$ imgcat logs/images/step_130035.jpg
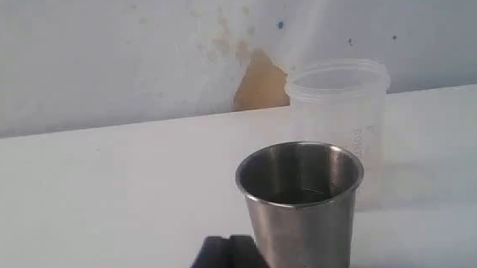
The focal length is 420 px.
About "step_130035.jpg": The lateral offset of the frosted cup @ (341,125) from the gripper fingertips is 0.116 meters to the right.
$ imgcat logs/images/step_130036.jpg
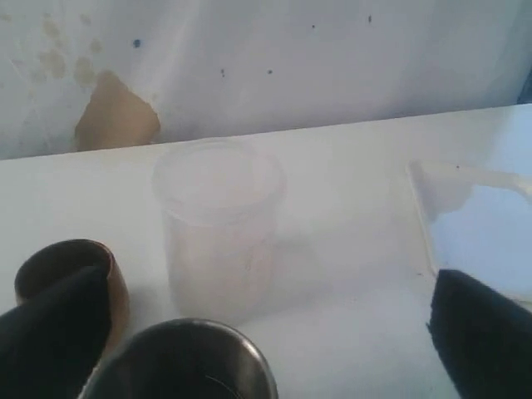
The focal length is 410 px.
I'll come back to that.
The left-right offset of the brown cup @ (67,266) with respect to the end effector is 0.164 meters to the left.
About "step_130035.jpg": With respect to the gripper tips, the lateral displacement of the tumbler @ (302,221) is 0.051 meters to the right.
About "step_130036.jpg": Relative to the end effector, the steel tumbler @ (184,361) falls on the left.
